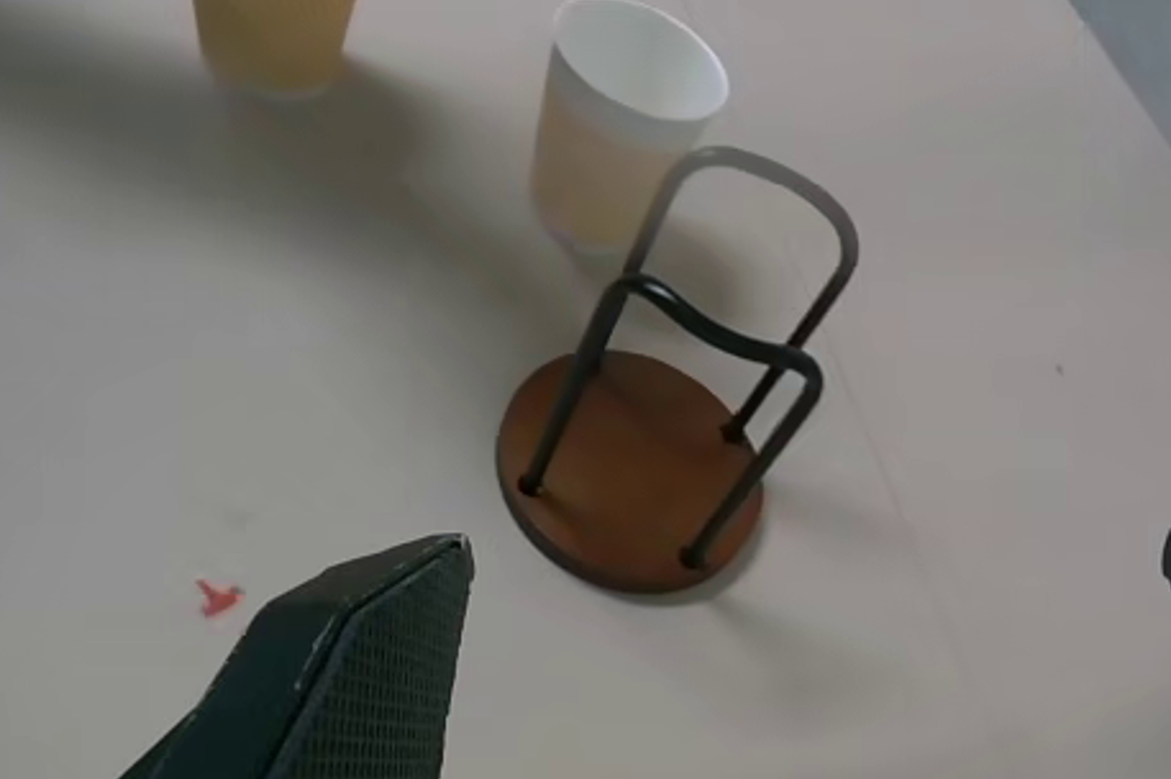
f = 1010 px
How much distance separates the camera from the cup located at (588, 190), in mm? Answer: ~409 mm
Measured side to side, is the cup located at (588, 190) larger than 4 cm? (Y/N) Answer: Y
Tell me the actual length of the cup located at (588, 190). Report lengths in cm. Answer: ~10.2 cm
